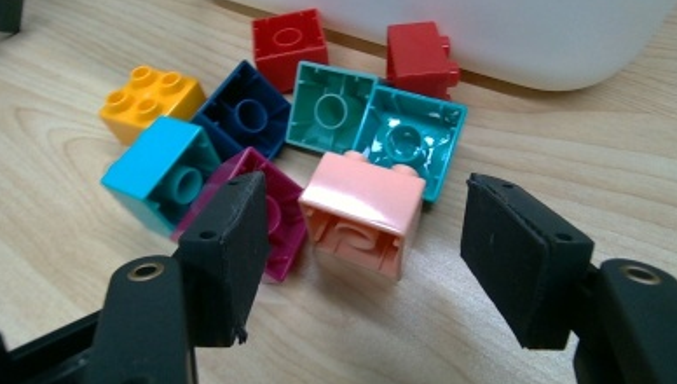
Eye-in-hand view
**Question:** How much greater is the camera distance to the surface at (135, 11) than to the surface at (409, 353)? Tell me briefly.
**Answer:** Around 125 millimeters, I think.

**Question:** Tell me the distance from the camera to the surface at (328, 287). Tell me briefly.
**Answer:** Roughly 124 millimeters.

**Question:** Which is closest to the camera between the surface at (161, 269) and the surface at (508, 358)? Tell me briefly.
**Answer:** Pretty sure it's the surface at (161, 269).

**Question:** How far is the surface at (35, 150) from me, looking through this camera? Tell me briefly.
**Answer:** Estimated at 173 millimeters.

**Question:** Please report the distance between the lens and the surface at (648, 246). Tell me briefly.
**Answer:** 122 millimeters.

